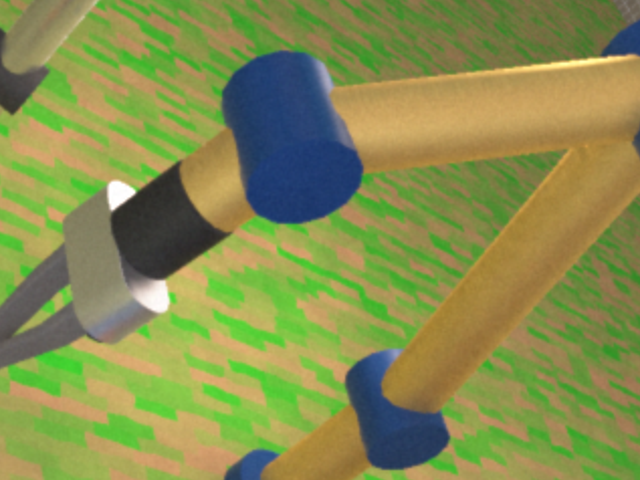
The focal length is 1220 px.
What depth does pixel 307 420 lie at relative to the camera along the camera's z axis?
4.401 ft

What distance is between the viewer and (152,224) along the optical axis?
798 mm

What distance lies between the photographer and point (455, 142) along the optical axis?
0.796 m

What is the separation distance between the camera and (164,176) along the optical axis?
2.638 feet

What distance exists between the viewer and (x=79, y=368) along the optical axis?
112.2cm

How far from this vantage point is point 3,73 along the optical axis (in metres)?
1.052

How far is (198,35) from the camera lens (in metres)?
1.752

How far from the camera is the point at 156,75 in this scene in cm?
158.6

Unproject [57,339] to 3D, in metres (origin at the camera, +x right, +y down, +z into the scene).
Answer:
(-0.187, 0.071, 0.851)

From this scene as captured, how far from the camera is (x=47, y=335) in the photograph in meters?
0.845
